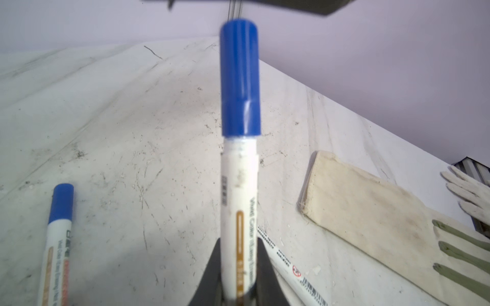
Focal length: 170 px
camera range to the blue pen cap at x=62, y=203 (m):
0.15
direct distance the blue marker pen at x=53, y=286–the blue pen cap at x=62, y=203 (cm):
6
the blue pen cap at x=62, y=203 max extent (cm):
3
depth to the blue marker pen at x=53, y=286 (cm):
11
